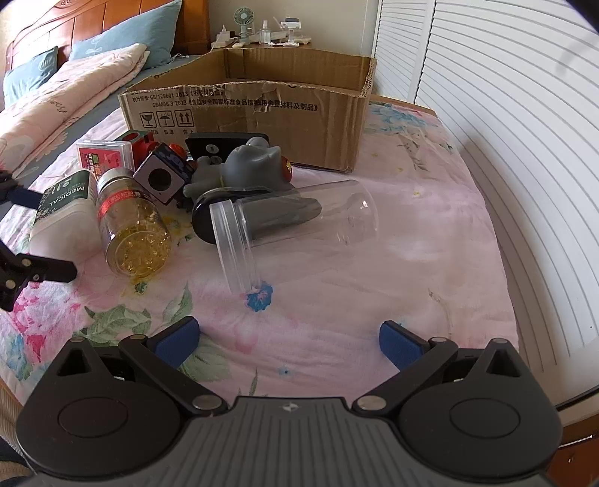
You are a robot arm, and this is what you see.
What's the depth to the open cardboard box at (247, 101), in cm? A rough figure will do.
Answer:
About 20 cm
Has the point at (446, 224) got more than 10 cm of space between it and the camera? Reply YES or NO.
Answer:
YES
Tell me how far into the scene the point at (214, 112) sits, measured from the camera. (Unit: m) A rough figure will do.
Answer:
About 0.22 m
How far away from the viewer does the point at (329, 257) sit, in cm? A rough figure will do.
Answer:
About 18 cm
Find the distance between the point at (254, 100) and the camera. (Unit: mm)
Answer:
About 202 mm
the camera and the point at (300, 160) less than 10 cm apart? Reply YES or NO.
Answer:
NO
